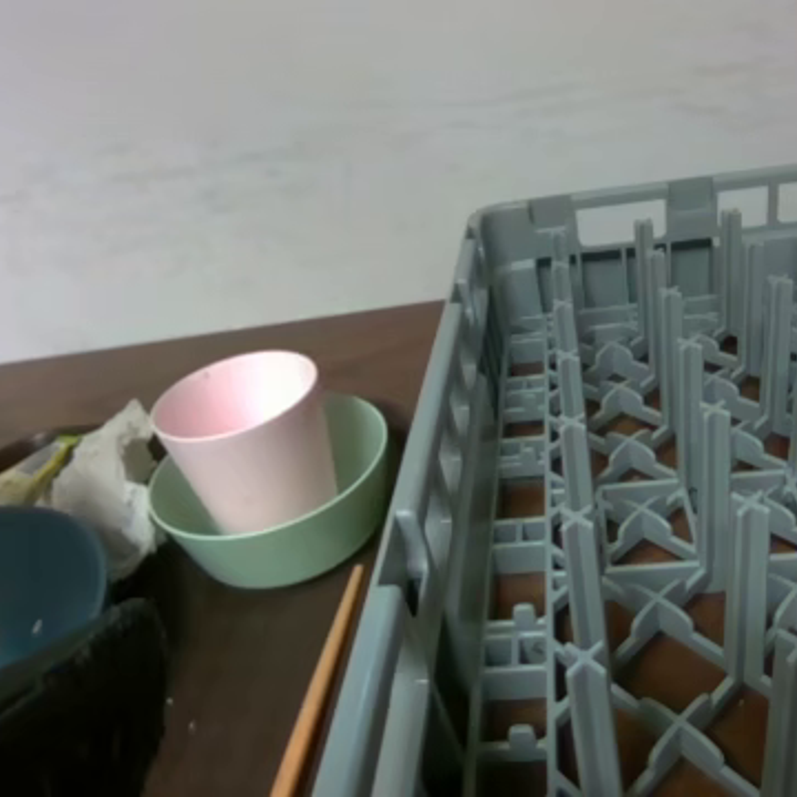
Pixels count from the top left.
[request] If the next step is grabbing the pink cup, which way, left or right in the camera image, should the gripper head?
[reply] left
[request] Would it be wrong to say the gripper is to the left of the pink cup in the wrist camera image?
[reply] yes
